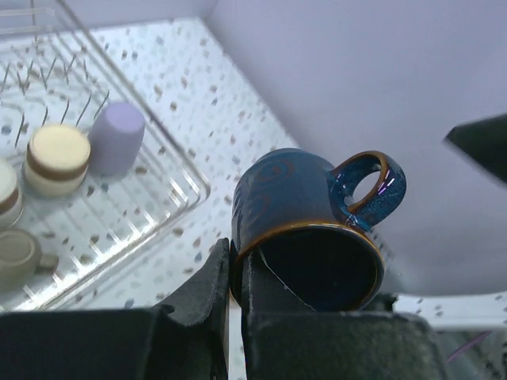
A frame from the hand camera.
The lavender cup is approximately 0.071 meters in width.
